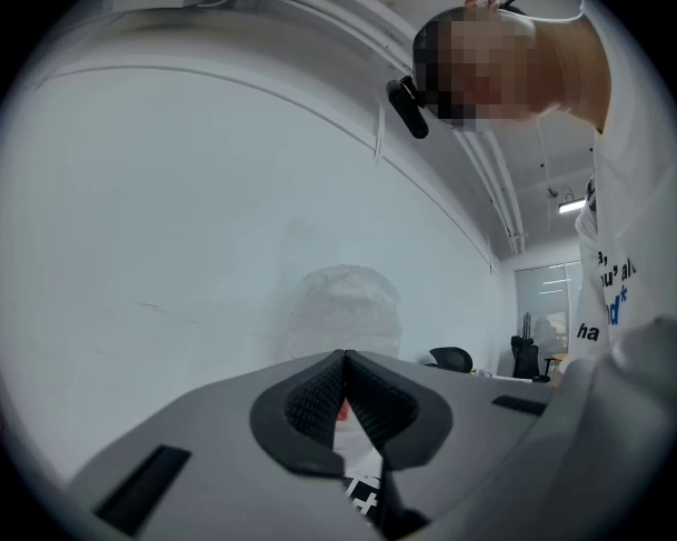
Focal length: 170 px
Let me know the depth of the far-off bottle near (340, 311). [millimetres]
286 millimetres
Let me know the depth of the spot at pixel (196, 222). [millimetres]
352 millimetres
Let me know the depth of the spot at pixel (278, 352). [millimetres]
414 millimetres
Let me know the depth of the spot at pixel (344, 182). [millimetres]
631 millimetres
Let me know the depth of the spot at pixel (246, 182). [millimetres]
432 millimetres
